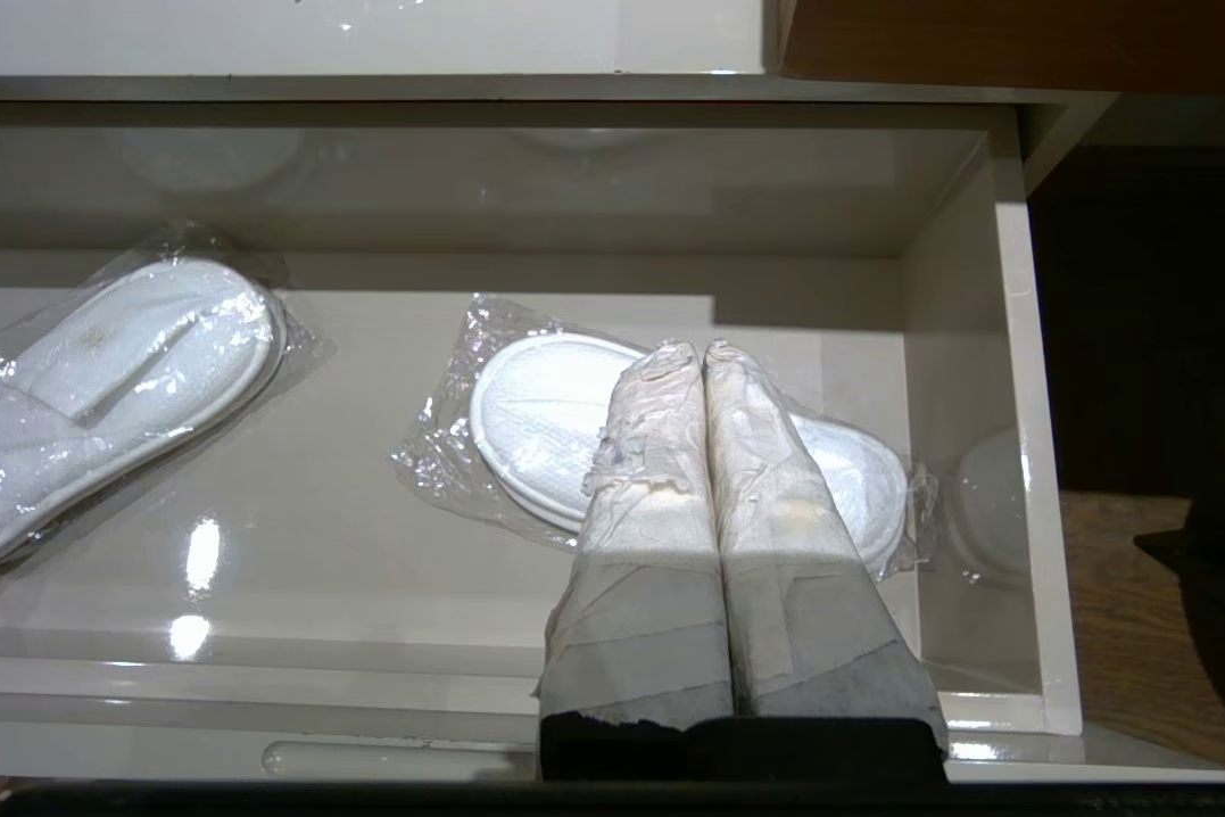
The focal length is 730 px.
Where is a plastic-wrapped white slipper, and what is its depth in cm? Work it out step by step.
Pixel: (164, 351)
Opposite edges: (33, 344), (115, 476)
Apparent size = √((115 - 33)² + (476 - 344)²) = 155 px
Actual size ≈ 9.7 cm
Distance from the camera = focal length × actual size / apparent size = 730 × 9.7 / 155 = 45.7 cm
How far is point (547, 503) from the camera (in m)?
0.452
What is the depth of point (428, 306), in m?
0.521
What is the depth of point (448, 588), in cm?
47.0
